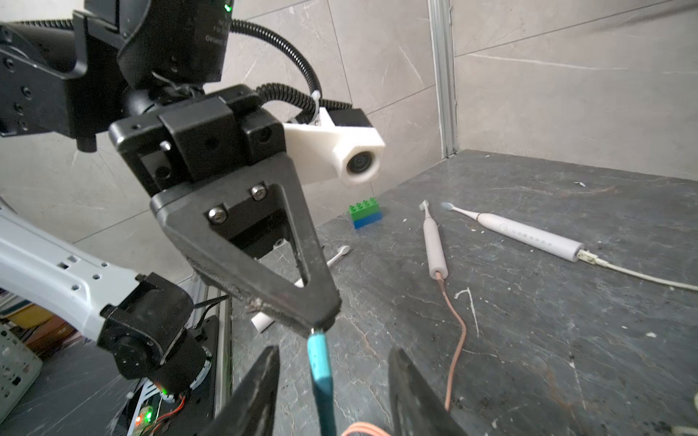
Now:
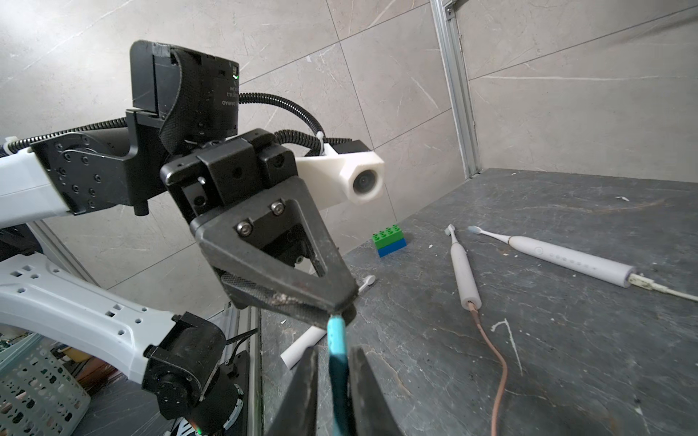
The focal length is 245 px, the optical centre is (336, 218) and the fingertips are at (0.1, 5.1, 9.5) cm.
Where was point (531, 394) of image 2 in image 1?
[484, 352]
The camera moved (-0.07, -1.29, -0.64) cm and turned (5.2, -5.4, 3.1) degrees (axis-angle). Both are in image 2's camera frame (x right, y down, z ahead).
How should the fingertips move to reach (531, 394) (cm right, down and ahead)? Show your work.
Match in image 1: (484, 352)
Lens distortion: small, but non-square pixels can throw off triangulation
Depth ≈ 23.6 cm
Right of the camera ≈ 19.0 cm
Down from the camera ≈ 15.9 cm
Offset = (right, down, depth) - fingertips = (19.0, 15.9, 23.6) - (0.1, 5.1, 9.5) = (18.9, 10.8, 14.1) cm
Between the fingers? no
